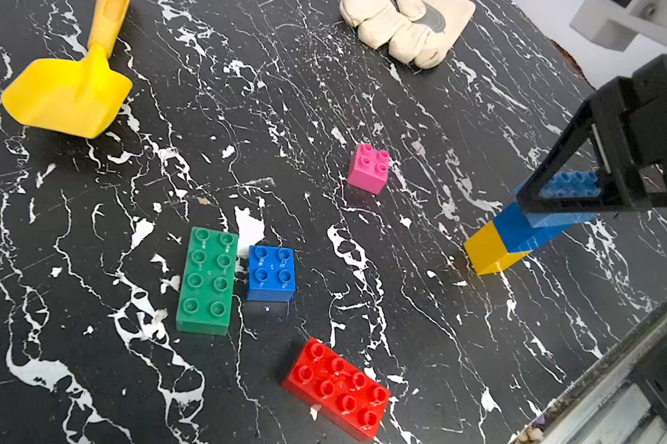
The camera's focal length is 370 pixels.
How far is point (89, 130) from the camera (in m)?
0.252
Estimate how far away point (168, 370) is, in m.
0.222
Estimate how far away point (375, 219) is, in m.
0.326
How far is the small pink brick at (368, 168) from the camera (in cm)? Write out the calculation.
Real size ≈ 3.6 cm
Endpoints: (361, 188), (376, 150)
Size in pixels = √((376 − 361)² + (188 − 150)²) = 41 px
Depth = focal length × real size / size in pixels = 370 × 3.6 / 41 = 32.5 cm
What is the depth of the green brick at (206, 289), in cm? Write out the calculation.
Real size ≈ 6.5 cm
Endpoints: (201, 332), (214, 231)
Size in pixels = √((214 − 201)² + (332 − 231)²) = 102 px
Depth = focal length × real size / size in pixels = 370 × 6.5 / 102 = 23.6 cm
